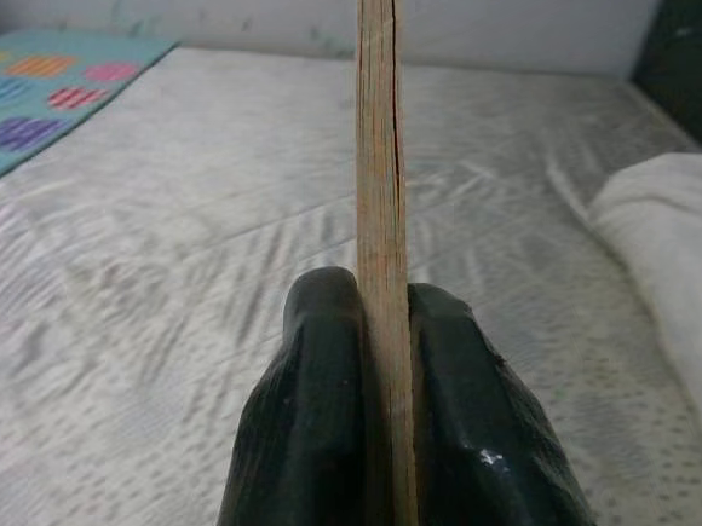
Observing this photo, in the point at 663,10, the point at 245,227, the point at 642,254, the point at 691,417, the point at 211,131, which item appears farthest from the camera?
the point at 663,10

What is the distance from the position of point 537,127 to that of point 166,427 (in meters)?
0.923

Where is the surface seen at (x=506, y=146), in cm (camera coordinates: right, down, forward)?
(30.3, -22.6, 96.2)

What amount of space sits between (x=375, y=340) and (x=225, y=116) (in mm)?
1009

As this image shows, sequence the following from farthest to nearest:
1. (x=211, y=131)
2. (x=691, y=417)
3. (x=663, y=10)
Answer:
(x=663, y=10)
(x=211, y=131)
(x=691, y=417)

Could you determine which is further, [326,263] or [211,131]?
[211,131]

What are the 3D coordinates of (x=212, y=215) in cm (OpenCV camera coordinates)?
(-20.6, -7.0, 73.0)

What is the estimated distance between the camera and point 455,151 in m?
0.932

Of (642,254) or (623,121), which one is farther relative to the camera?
(623,121)

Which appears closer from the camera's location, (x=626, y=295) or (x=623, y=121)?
(x=626, y=295)

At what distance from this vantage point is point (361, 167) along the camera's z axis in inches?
4.05

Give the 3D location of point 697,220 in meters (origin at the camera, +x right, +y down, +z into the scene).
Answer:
(0.392, -0.048, 0.561)

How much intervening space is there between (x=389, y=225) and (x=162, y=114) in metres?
1.029

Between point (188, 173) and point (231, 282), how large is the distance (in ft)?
0.974

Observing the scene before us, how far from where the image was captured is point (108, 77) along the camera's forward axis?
1132mm

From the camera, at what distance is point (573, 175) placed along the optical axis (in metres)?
0.890

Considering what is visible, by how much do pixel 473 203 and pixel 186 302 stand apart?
0.470 m

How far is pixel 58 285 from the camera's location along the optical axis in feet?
1.961

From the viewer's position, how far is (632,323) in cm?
61.2

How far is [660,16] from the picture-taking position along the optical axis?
1166 mm

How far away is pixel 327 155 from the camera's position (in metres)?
0.895

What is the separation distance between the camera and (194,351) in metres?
0.529

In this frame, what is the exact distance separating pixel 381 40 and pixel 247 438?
0.291ft
